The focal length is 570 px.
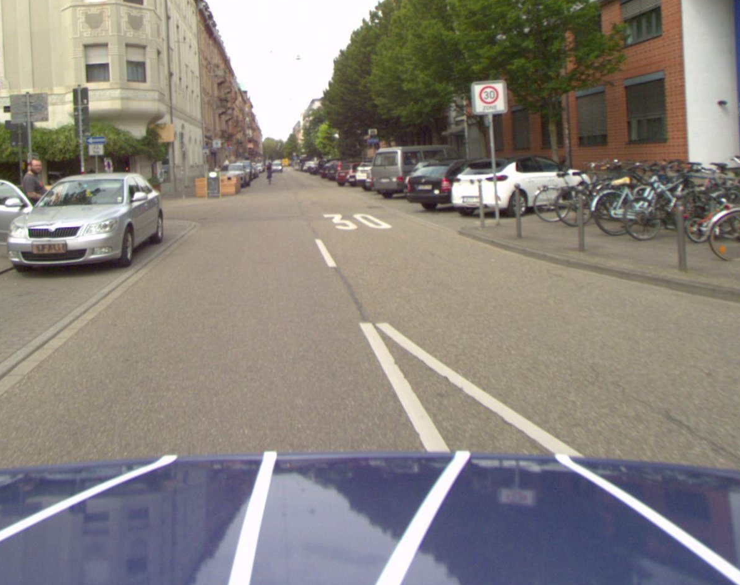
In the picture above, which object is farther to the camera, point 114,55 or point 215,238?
point 114,55

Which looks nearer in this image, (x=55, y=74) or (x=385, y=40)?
(x=55, y=74)

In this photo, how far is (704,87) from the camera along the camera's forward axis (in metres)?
20.3

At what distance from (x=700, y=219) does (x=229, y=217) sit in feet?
39.1

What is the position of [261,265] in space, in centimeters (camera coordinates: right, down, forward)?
(-176, -40, 887)

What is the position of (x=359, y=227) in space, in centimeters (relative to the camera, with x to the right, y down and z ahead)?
(-37, -156, 1383)

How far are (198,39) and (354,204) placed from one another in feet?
106

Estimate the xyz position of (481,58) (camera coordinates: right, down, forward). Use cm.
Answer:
(429, -918, 2219)

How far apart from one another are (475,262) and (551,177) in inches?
255

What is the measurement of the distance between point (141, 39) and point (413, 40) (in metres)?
13.2

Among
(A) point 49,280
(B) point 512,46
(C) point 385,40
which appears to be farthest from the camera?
(C) point 385,40

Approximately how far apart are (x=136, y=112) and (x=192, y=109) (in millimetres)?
16924

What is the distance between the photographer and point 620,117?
78.3ft

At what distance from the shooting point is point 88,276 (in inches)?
327

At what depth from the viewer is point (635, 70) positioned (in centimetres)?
2237

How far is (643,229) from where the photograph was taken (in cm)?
944

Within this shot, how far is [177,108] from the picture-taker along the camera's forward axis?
32.5 metres

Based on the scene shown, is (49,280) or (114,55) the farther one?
(114,55)

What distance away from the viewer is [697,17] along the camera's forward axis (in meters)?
19.7

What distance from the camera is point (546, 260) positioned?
29.7 ft

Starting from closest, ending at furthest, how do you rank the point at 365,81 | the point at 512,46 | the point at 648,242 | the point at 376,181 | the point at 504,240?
1. the point at 648,242
2. the point at 504,240
3. the point at 512,46
4. the point at 376,181
5. the point at 365,81

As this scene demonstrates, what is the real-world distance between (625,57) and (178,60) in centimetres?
2609

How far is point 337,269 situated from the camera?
872cm
